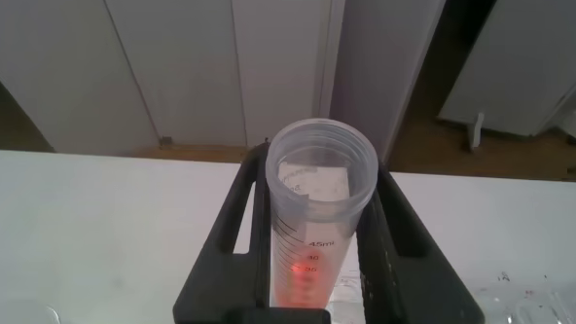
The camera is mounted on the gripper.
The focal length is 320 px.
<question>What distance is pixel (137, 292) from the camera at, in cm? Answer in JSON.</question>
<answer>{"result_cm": 30.6}</answer>
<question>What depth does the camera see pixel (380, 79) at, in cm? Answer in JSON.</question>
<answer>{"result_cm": 100.2}</answer>
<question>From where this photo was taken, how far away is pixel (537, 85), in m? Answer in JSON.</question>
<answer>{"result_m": 1.228}</answer>
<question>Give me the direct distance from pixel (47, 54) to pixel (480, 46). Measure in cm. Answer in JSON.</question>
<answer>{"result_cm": 151.5}</answer>
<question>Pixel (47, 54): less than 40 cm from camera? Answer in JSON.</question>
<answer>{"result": false}</answer>
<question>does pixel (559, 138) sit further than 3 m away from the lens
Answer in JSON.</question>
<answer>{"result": false}</answer>
